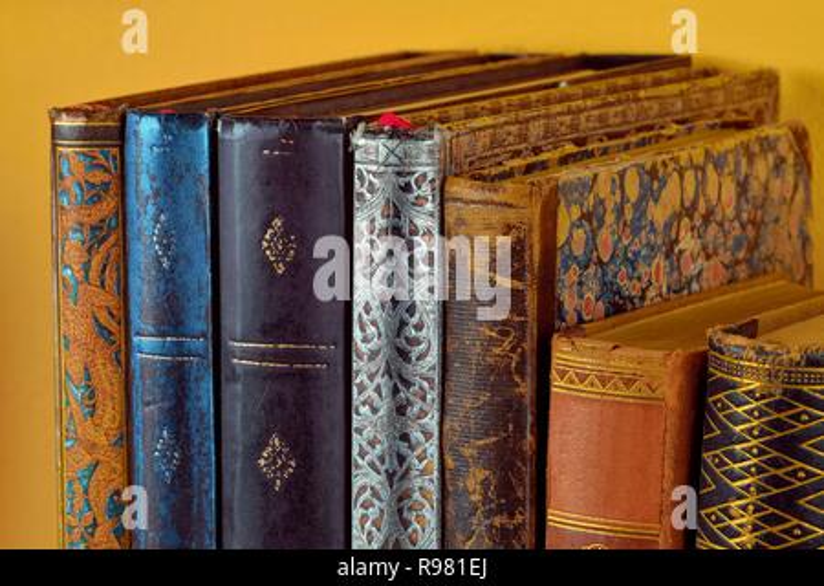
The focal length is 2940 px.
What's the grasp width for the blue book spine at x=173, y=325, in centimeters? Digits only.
3.0
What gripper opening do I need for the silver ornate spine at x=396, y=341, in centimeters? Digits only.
3.0
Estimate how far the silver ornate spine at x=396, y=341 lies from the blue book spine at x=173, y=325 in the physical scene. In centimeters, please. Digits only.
8.6
